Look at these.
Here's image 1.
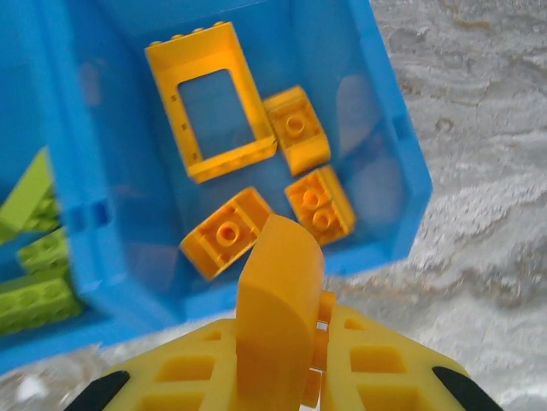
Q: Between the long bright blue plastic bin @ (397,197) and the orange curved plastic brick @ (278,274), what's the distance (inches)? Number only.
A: 4.7
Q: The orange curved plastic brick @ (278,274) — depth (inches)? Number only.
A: 2.7
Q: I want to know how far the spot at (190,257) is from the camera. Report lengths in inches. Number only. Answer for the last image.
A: 8.6
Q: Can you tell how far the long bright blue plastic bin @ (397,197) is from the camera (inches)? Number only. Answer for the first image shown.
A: 6.7
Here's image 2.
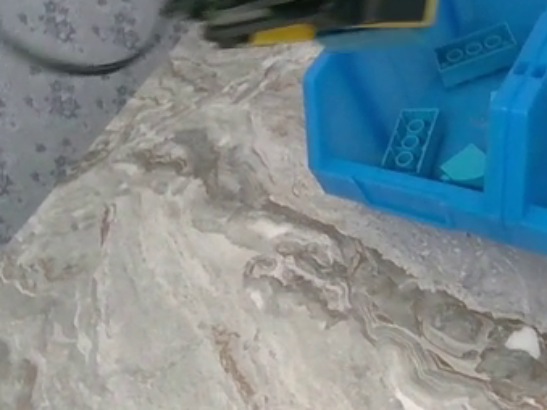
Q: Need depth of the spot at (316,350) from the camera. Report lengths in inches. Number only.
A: 17.0
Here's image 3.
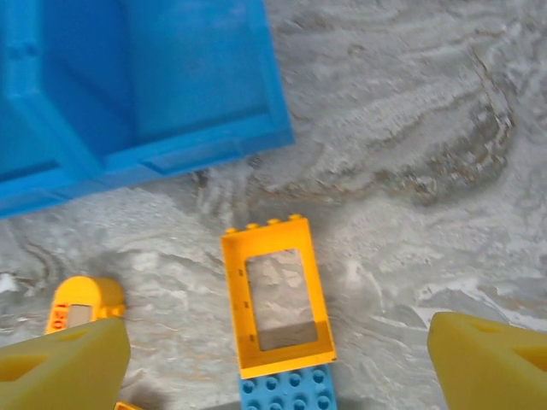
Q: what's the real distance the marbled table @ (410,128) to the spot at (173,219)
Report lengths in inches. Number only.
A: 8.3
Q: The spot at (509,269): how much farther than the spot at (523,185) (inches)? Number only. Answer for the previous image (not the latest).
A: 2.1
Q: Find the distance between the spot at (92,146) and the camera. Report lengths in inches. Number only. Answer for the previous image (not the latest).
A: 28.4
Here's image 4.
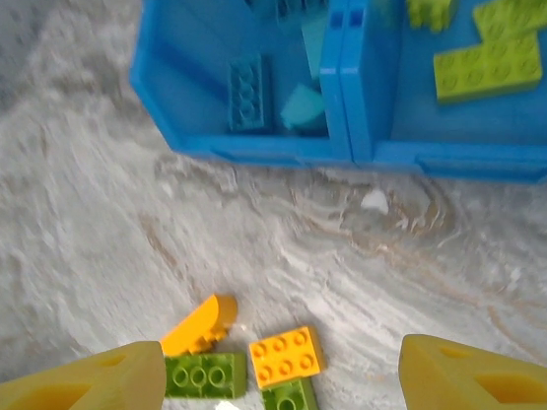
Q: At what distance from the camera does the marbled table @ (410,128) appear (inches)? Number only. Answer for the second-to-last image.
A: 10.7
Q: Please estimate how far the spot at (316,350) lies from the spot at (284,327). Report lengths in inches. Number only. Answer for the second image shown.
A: 1.4
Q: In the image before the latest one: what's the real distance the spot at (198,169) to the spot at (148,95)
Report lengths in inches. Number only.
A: 4.0
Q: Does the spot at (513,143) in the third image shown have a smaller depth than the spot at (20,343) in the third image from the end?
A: yep
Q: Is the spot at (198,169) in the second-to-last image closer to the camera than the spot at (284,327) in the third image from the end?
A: yep
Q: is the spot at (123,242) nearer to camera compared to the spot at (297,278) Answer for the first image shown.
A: nope
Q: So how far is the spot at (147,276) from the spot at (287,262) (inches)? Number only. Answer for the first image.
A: 4.4
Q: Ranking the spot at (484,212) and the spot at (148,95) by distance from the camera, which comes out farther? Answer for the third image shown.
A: spot at (148,95)
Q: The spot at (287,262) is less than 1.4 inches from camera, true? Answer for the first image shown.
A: nope
